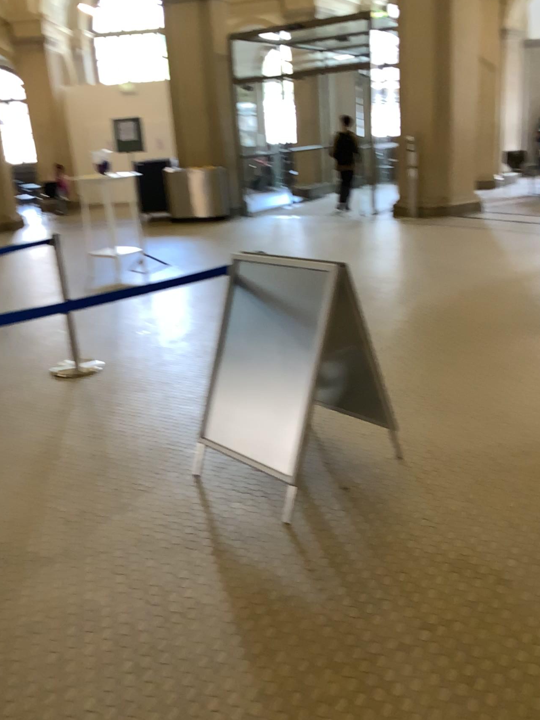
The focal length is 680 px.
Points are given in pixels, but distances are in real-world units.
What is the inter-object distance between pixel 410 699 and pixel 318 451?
1540 millimetres

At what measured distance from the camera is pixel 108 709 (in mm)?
1903

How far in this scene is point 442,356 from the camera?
4467 millimetres

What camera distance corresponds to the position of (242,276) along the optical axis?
297 centimetres

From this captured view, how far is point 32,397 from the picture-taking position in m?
4.29

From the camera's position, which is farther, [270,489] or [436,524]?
[270,489]

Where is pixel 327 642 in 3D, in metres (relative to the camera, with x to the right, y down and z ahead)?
(0.18, 0.86, 2.08)

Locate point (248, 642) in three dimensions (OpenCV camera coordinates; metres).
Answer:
(-0.07, 0.87, 2.11)

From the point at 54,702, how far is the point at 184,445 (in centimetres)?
165

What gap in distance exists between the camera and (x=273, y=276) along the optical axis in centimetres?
285

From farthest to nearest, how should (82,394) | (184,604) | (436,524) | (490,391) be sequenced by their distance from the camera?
1. (82,394)
2. (490,391)
3. (436,524)
4. (184,604)

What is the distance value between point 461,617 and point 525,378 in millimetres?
2178

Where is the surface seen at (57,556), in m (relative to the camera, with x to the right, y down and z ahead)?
(-0.82, 0.76, 2.62)

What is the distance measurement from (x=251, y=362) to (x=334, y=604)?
1.09 meters

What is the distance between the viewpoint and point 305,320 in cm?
270

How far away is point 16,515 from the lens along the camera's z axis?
9.65ft

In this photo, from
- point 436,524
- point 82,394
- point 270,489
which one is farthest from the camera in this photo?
point 82,394

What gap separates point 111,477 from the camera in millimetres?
3200

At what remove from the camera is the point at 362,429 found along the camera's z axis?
348 cm

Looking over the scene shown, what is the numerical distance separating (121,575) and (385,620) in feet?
3.14

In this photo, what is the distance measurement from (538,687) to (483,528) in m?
0.76

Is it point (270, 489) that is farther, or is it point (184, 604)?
point (270, 489)
